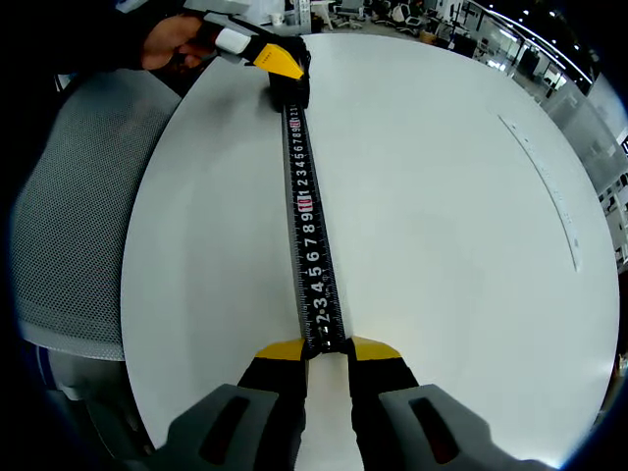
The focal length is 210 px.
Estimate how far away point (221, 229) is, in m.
0.156
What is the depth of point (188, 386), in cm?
11.1
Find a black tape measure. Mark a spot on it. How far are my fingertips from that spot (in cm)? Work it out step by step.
Where the fingertips would meet: pixel (328, 336), depth ≈ 12.5 cm
Black tape measure: pixel (319, 304), depth ≈ 12.0 cm
Forward = object depth − fingertip depth = 12.0 − 12.5 = -0.5 cm
Right of the fingertips ≈ -0.6 cm
Down from the fingertips ≈ -2.4 cm
Total distance = √(forward² + right² + down²) = √((-0.5)² + (-0.6)² + (-2.4)²) = 2.5 cm
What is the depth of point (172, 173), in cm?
18.4
